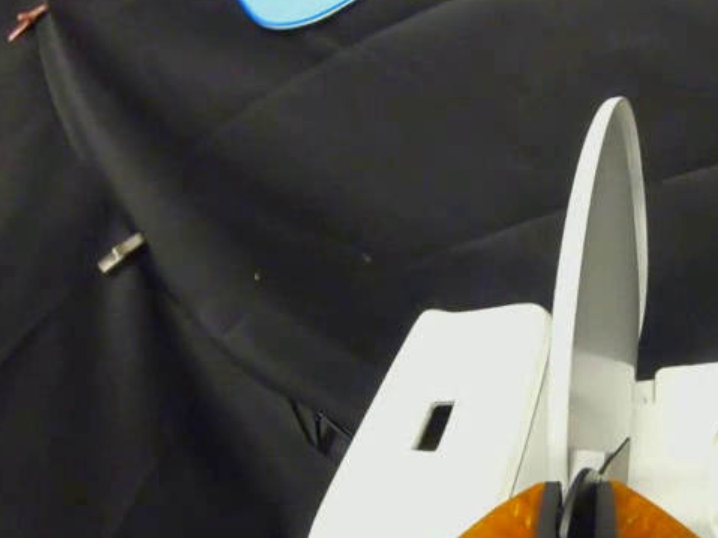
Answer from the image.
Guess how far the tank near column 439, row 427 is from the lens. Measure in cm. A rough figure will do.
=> 45 cm
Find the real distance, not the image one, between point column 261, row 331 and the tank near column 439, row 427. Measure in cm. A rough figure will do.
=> 64 cm
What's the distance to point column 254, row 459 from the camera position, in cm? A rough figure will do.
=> 107 cm
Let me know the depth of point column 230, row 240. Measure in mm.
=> 947 mm
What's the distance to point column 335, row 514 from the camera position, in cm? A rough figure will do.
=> 40 cm
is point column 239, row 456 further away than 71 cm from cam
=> yes
